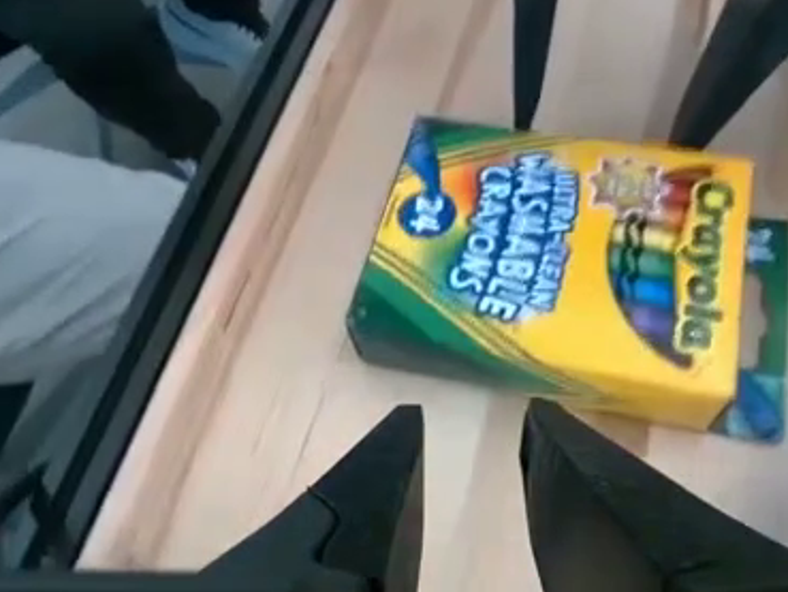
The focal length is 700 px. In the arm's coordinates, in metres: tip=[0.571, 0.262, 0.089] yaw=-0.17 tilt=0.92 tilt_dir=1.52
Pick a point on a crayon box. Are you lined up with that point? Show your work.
Crayon box: pixel (547, 287)
Spot straight below the gripper: (497, 552)
Offset right in the picture ~ 0.018 m
Offset up in the picture ~ 0.057 m
Picture right, in the arm's axes = (cos(yaw), sin(yaw)) = (cos(-0.17), sin(-0.17)) = (0.986, -0.169)
Picture up, in the arm's axes = (-sin(yaw), cos(yaw)) = (0.169, 0.986)
Move = offset right * picture right + offset up * picture up = 0.018 * (0.986, -0.169) + 0.057 * (0.169, 0.986) = (0.027, 0.053) m
Goal = tip + move = (0.571, 0.262) + (0.027, 0.053) = (0.598, 0.315) m
Distance to move = sqrt(0.027**2 + 0.053**2) = 0.059 m
Lined up (within 0.02 m)? 0.059 >= 0.02, so no
